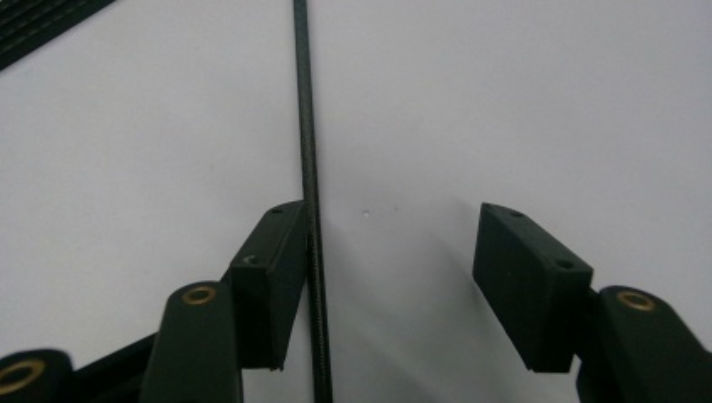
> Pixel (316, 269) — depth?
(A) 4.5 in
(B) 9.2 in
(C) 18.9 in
(A)
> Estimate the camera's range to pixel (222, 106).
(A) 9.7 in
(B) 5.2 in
(B)
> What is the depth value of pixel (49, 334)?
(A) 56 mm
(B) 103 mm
(B)
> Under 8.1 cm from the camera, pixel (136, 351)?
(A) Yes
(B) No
(A)
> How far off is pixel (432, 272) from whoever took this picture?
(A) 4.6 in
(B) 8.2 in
(A)
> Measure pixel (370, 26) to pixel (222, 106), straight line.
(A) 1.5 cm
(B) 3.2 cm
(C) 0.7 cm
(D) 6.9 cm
(D)
